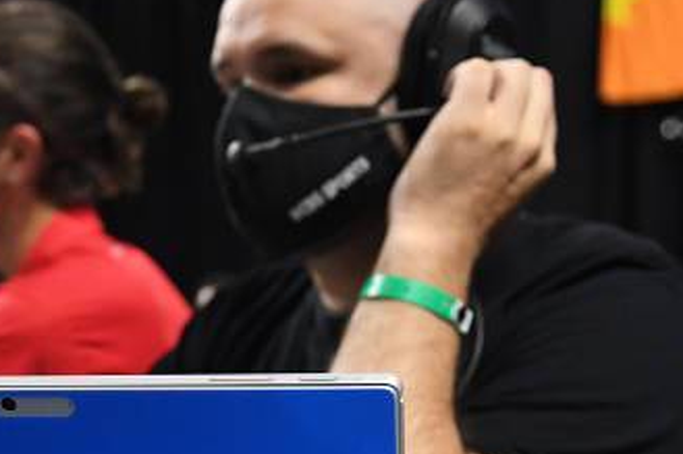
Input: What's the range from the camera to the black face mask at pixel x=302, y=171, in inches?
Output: 53.5 in
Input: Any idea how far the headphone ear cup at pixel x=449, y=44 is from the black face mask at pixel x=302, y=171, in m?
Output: 0.123 m
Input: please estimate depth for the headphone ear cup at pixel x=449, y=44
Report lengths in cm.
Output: 133.3 cm
